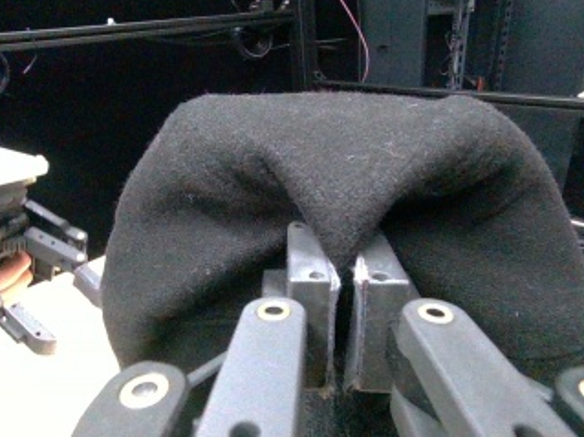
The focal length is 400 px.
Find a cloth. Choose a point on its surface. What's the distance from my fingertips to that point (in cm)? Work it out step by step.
Where the fingertips would meet: pixel (321, 240), depth ~ 11.2 cm
Cloth: pixel (361, 200), depth ~ 8.5 cm
Ahead = object depth - fingertip depth = 8.5 - 11.2 = -2.7 cm
Right of the fingertips ~ 0.6 cm
Down from the fingertips ~ -1.0 cm
Distance = sqrt(ahead**2 + right**2 + down**2) = sqrt((-2.7)**2 + 0.6**2 + (-1.0)**2) = 2.9 cm
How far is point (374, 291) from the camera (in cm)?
7.7
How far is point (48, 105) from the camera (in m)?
1.09
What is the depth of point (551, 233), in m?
0.10
